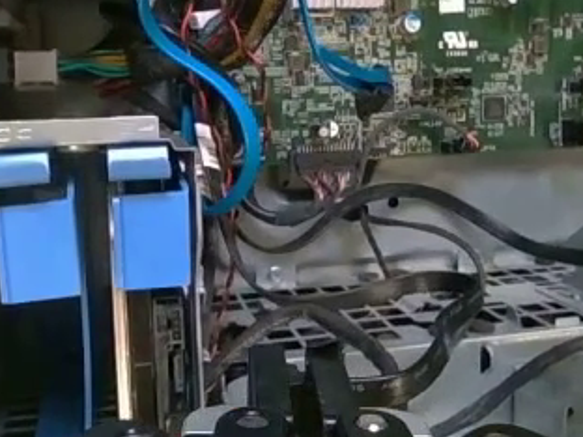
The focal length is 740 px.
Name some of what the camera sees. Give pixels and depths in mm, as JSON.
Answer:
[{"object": "motherboard", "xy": [516, 43], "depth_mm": 368}]

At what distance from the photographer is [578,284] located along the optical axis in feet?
1.16

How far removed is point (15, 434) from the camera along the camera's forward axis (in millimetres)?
268

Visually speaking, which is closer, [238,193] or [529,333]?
[238,193]

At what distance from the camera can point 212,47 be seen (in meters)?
0.28

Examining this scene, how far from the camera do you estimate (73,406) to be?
0.935ft

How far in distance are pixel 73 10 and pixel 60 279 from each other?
0.16m

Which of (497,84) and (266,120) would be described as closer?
(266,120)

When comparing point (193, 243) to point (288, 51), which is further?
point (288, 51)

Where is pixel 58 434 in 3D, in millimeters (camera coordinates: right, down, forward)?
(-82, 76, 263)

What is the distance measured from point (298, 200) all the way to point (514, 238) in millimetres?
110

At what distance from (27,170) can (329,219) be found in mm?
195

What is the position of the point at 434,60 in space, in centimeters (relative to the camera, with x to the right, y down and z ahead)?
(6.8, -7.6, 35.7)

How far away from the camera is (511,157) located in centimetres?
39.2

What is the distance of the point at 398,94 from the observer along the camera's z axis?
356 millimetres

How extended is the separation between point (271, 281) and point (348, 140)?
0.08m

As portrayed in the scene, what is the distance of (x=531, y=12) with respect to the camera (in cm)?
36.7

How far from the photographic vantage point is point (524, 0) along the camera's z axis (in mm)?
364
